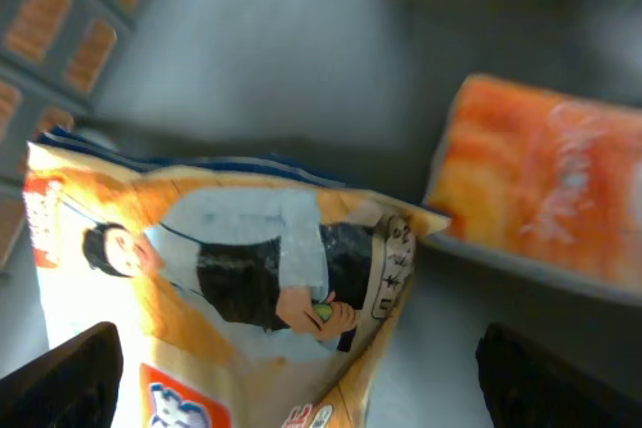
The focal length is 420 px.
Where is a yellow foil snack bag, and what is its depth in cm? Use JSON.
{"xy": [239, 258], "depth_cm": 9.8}
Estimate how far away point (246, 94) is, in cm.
16.4
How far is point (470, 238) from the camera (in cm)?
11.7
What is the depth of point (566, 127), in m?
0.118
